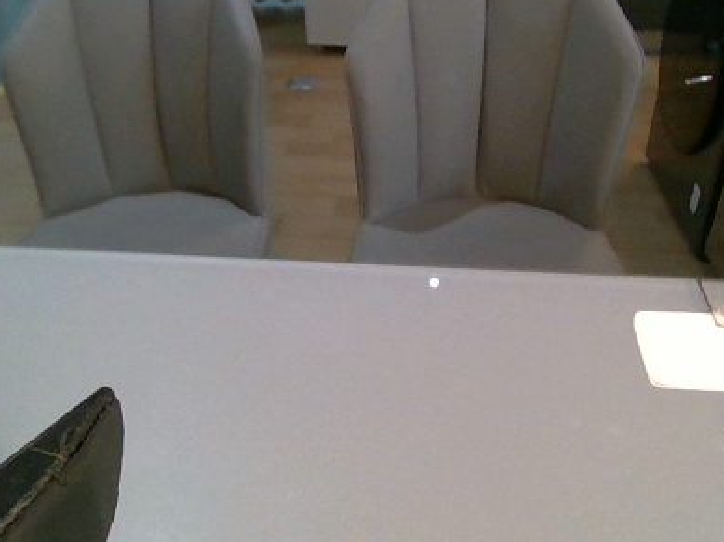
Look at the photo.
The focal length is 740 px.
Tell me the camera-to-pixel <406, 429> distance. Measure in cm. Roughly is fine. 59
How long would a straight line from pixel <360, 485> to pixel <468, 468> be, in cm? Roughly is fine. 8
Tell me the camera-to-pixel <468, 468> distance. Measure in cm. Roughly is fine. 55
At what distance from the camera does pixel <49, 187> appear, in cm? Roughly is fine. 140
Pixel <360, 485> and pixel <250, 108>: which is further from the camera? pixel <250, 108>
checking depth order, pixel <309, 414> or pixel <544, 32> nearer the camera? pixel <309, 414>
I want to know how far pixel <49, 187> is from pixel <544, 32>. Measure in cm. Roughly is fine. 94
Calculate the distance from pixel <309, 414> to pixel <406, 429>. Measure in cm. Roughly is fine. 8
